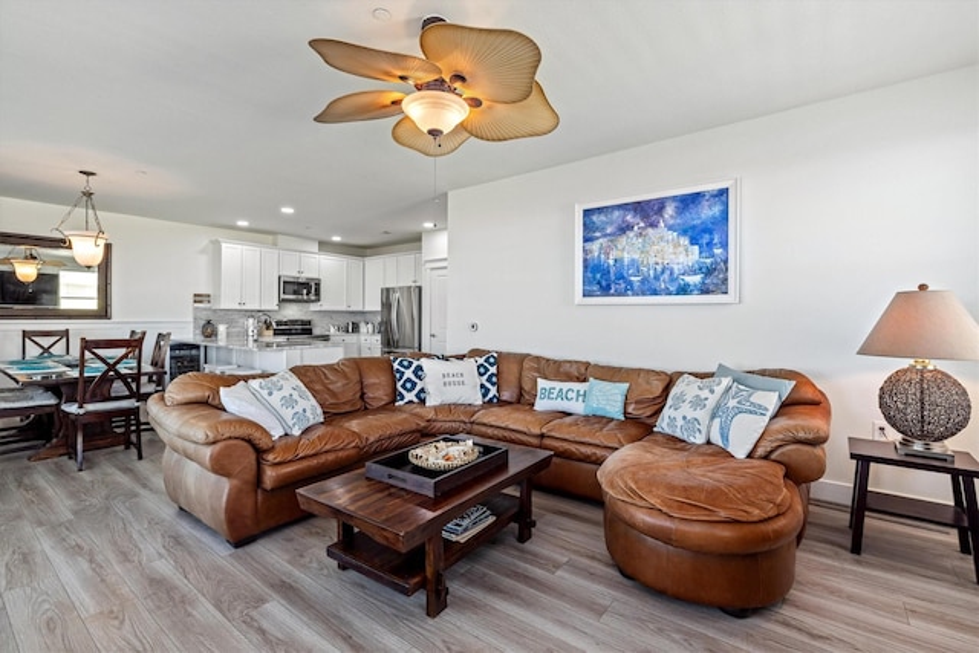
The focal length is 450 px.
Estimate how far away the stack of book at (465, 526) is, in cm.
224.0
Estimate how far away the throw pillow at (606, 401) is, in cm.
335.4
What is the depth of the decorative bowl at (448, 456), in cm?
224.8
